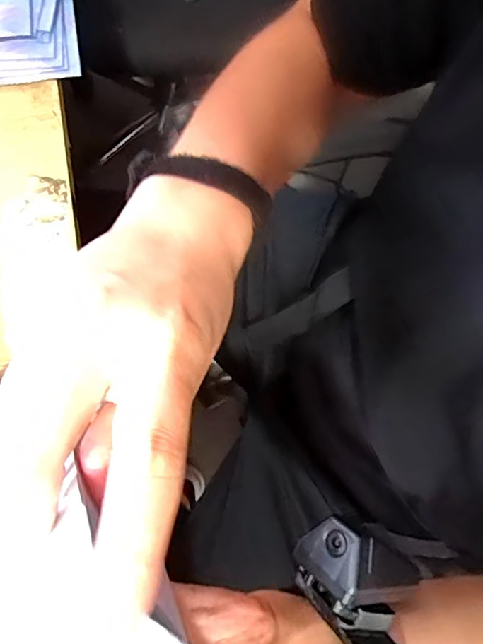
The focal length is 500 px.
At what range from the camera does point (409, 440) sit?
15.17 inches

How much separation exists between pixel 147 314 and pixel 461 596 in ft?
0.90

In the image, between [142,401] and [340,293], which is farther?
[340,293]

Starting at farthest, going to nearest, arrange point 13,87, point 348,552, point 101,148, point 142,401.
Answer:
point 101,148
point 13,87
point 348,552
point 142,401

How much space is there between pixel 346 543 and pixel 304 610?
4.5 cm

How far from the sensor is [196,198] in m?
0.25

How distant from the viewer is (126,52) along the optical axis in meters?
0.74

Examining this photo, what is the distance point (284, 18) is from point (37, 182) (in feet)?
0.77

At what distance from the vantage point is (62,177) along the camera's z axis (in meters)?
0.41

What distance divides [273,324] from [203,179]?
0.925 ft

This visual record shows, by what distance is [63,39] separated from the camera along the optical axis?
1.409 feet

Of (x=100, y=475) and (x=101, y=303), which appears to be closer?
(x=101, y=303)

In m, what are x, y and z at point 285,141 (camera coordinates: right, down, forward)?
(0.028, -0.121, 0.333)

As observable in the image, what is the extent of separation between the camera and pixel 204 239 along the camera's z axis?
0.762 ft

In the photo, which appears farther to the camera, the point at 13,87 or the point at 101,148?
the point at 101,148

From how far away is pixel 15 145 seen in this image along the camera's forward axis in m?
0.41

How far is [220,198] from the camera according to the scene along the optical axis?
0.832ft

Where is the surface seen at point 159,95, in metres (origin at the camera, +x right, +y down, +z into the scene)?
(-0.194, -0.533, 1.126)

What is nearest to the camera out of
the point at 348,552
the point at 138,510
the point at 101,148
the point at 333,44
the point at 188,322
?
the point at 138,510

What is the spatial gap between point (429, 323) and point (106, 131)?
3.174ft

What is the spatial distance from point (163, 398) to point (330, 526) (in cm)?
13.4

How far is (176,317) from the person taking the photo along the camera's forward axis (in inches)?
7.03

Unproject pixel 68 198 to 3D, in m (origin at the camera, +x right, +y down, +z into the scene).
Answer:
(-0.146, -0.104, 0.402)
